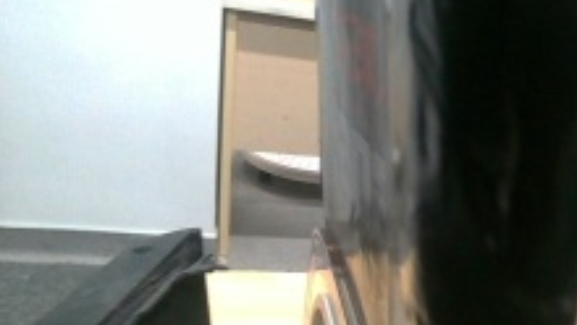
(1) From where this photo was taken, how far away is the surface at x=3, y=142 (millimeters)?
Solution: around 1532 millimeters
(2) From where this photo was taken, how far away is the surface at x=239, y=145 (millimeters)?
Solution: around 1568 millimeters
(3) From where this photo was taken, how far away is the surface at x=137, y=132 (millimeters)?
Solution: around 1531 millimeters
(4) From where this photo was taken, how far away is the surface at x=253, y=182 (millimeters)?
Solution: around 2137 millimeters
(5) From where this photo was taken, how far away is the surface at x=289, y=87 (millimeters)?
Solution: around 1511 millimeters
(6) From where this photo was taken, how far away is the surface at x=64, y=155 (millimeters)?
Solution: around 1549 millimeters
